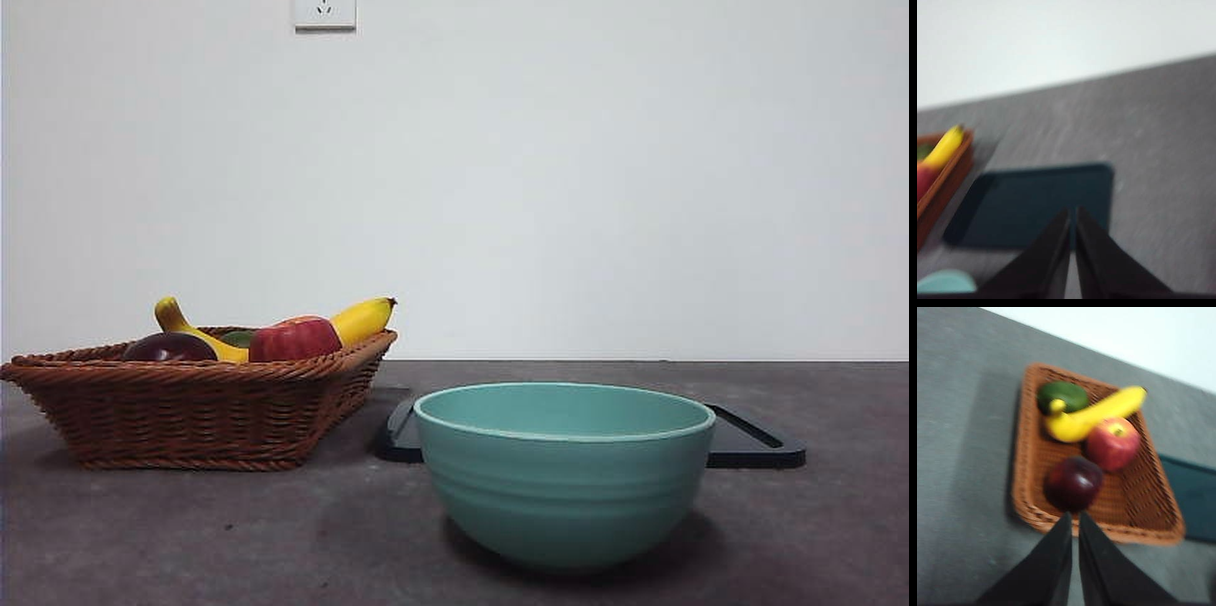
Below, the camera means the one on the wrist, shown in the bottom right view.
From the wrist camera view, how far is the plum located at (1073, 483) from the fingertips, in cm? Approximately 19.4 cm.
